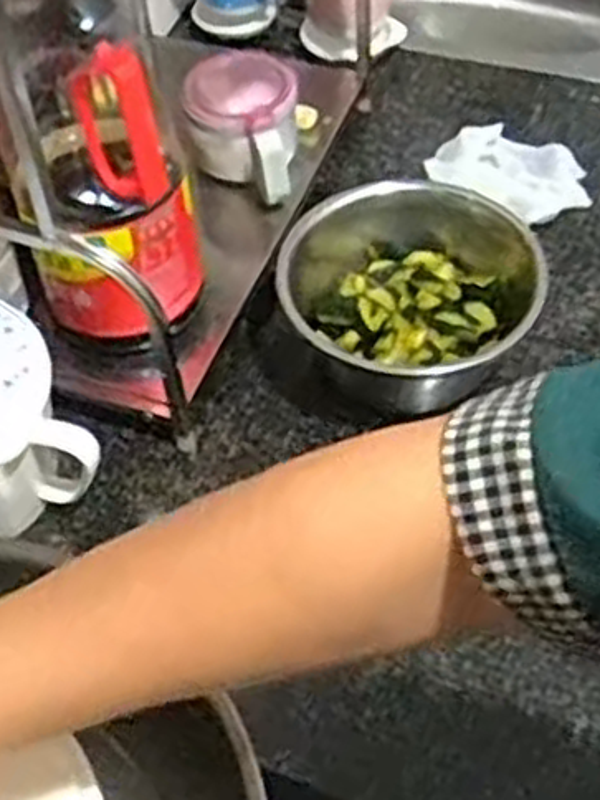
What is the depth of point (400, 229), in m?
0.710
